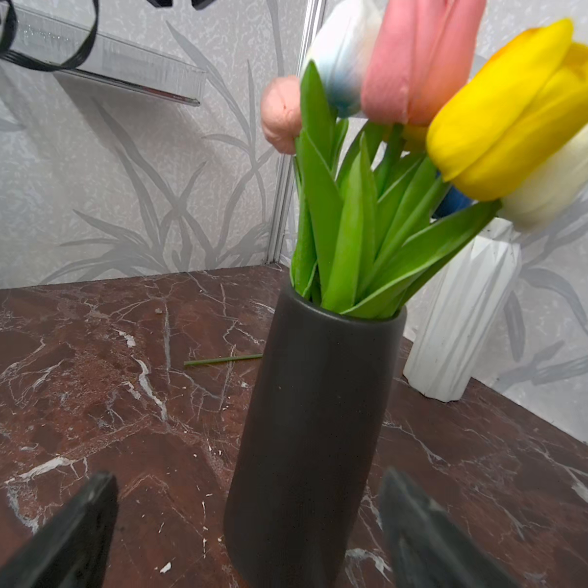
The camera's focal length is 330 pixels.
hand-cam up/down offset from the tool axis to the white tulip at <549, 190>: up 6.6 cm
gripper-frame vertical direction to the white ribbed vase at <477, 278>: down
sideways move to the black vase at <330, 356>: right 4.5 cm
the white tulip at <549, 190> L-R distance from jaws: right 11.2 cm
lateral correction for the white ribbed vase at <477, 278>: right
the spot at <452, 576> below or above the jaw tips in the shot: below
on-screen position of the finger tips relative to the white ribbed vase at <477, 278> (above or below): below
